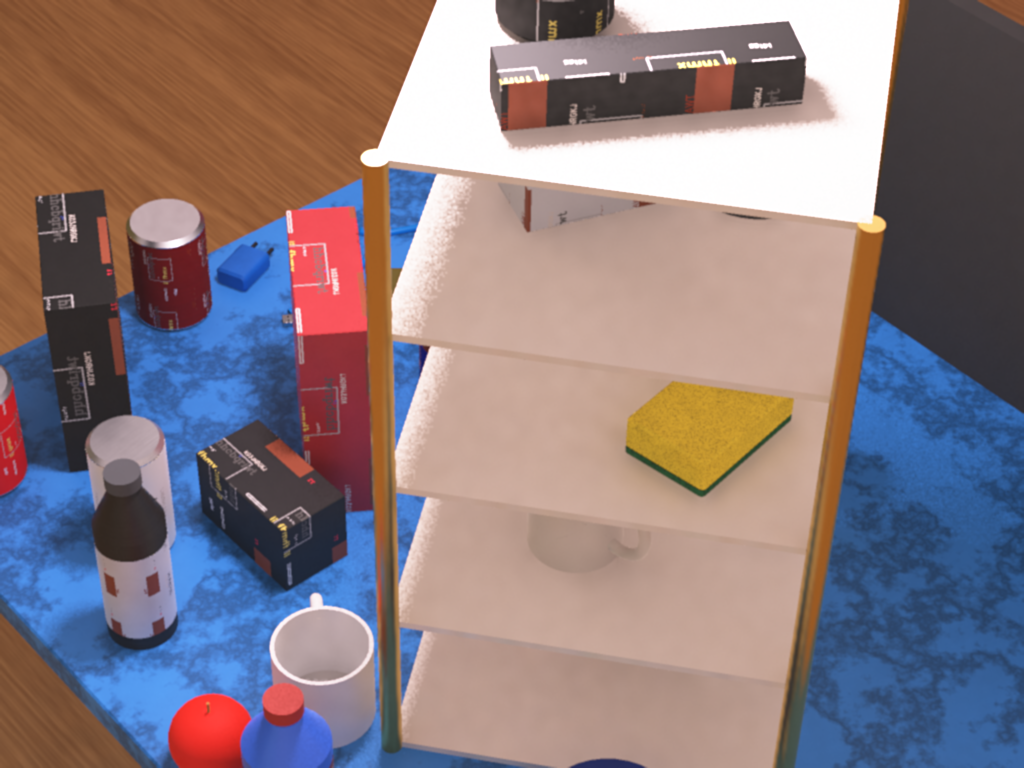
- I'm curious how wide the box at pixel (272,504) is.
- 0.3 ft
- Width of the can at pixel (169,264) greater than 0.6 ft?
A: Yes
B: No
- B
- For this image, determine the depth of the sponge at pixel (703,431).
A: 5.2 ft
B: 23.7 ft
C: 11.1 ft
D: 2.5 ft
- A
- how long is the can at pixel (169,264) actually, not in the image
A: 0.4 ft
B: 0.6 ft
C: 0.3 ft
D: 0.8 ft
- A
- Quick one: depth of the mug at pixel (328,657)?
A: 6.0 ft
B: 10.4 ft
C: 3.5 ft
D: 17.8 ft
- A
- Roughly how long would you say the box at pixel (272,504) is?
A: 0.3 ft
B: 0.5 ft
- B
